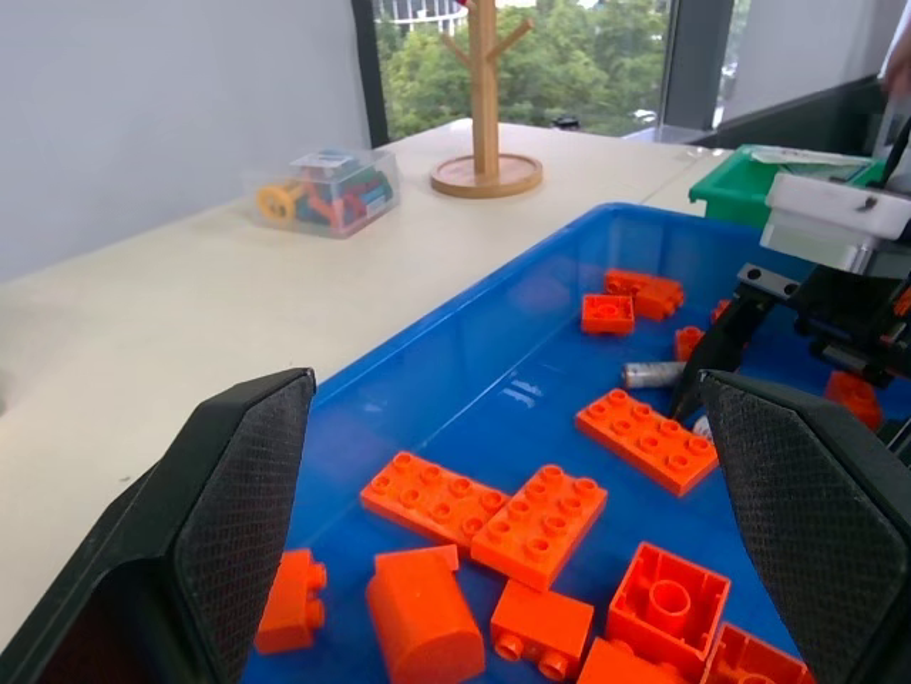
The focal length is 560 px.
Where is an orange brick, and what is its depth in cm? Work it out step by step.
Location: (527, 542)
Edge pixels: (508, 503), (574, 548)
Apparent size = sqrt((574 - 508)^2 + (548 - 503)^2) = 80 px
Real size: about 3.0 cm
Depth = focal length * real size / apparent size = 560 * 3.0 / 80 = 21.0 cm
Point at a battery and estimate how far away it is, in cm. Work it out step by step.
Location: (656, 374)
Edge pixels: (622, 375), (681, 375)
Apparent size = 681 - 622 = 59 px
Real size: about 3.0 cm
Depth = focal length * real size / apparent size = 560 * 3.0 / 59 = 28.5 cm
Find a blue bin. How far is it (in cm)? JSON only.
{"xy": [478, 388], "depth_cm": 30.2}
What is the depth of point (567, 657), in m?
0.177
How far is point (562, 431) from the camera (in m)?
0.277
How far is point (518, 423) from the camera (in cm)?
28.5
